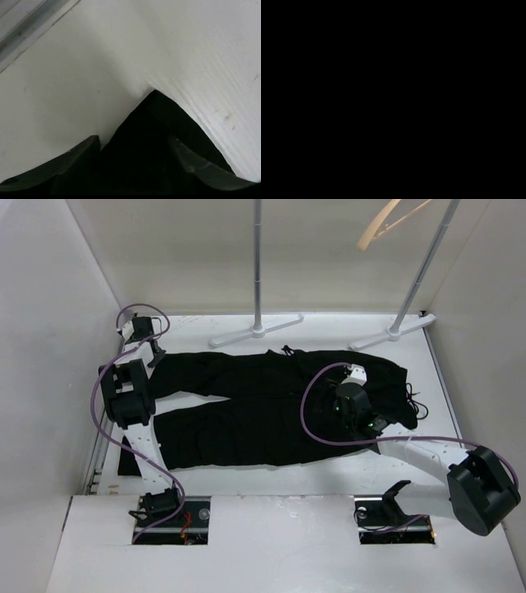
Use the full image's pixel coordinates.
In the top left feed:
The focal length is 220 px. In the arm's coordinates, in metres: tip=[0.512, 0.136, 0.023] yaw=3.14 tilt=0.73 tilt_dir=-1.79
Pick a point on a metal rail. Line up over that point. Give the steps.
Metal rail: at (13, 23)
Spot straight below the gripper: (135, 139)
Gap right in the image ≈ -0.077 m
Gap up in the image ≈ 0.078 m
Image right, in the arm's axes = (cos(yaw), sin(yaw)) = (cos(3.14), sin(3.14)) = (-1.000, 0.002)
Image up, in the arm's axes = (-sin(yaw), cos(yaw)) = (-0.002, -1.000)
Move = gap right × image right + gap up × image up = -0.077 × (-1.000, 0.002) + 0.078 × (-0.002, -1.000) = (0.077, -0.078) m
Goal = tip + move = (0.512, 0.136) + (0.077, -0.078) = (0.589, 0.058) m
Distance to move = √(0.077² + (-0.078)²) = 0.110 m
Already lined up (within 0.02 m)? 0.110 ≥ 0.02, so no
